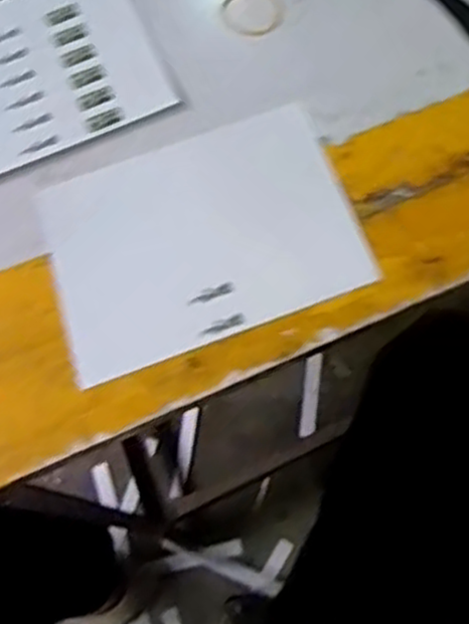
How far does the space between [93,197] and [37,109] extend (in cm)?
7.2

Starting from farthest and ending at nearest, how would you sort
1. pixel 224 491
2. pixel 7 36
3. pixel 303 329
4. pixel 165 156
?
pixel 224 491
pixel 7 36
pixel 165 156
pixel 303 329

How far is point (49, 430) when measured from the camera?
0.393 meters

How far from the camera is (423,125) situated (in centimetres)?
42.1

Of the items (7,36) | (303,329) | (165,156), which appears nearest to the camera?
(303,329)

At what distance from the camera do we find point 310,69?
442 mm

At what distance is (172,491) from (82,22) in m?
0.763

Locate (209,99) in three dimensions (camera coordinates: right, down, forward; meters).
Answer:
(-0.015, -0.131, 0.444)

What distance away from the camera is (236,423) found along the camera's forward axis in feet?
3.690

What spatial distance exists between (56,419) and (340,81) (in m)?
0.249

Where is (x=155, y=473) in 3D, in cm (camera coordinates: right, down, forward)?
(-10.8, 22.6, 112.8)

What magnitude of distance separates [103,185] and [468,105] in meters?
0.223

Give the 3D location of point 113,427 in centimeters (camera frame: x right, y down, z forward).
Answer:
(-5.9, 5.5, 39.1)

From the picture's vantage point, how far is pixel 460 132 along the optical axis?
1.362 feet

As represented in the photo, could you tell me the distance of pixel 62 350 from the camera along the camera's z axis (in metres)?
0.406

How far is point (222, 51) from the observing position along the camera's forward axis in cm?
45.6

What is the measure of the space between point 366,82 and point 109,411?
0.240 m

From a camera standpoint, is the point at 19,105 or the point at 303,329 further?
the point at 19,105

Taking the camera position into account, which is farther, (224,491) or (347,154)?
(224,491)

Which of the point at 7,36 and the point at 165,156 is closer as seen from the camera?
the point at 165,156

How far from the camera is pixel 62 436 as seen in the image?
39.1 centimetres

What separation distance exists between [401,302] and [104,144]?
20.0cm

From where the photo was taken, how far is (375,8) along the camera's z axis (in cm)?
45.0
